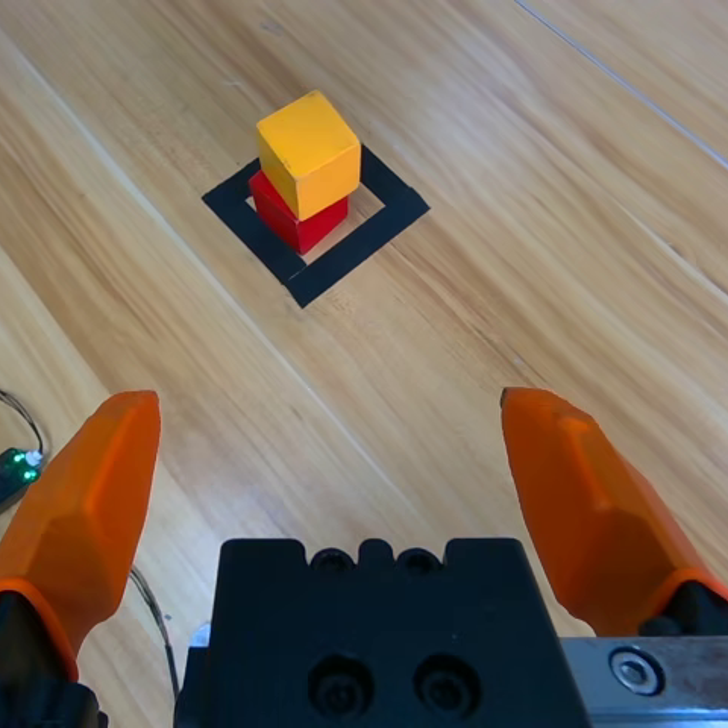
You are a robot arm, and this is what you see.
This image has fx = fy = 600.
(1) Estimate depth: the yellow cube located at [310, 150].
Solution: ~29.1 centimeters
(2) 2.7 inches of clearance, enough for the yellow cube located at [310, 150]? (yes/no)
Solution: yes
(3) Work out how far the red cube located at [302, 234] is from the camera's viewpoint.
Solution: ~34.2 centimeters
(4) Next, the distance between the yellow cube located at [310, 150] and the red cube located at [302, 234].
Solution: ~5.8 centimeters
